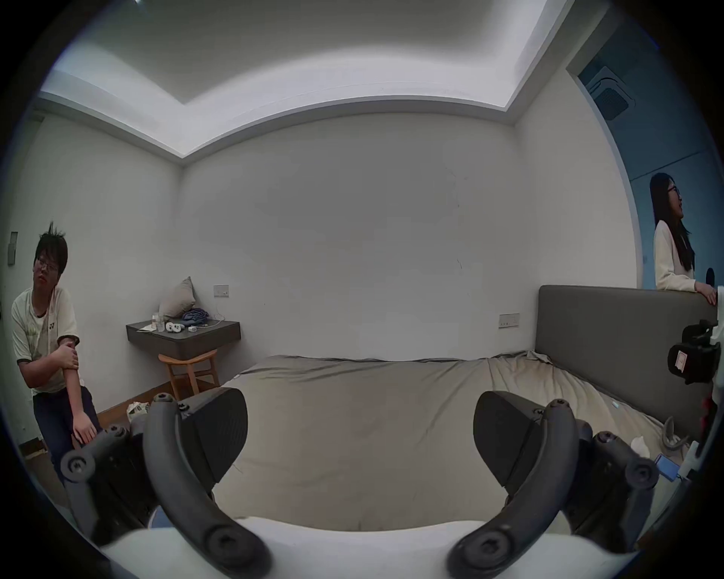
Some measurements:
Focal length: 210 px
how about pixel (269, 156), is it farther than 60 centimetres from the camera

yes

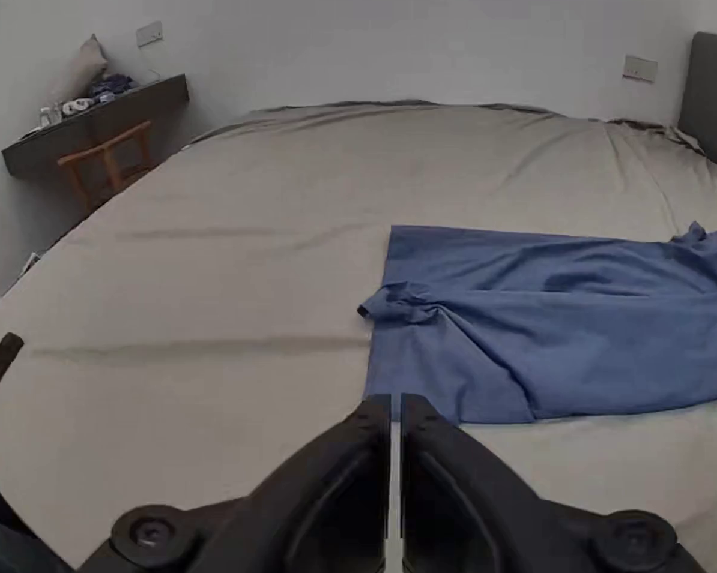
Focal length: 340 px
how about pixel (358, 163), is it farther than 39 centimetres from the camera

yes

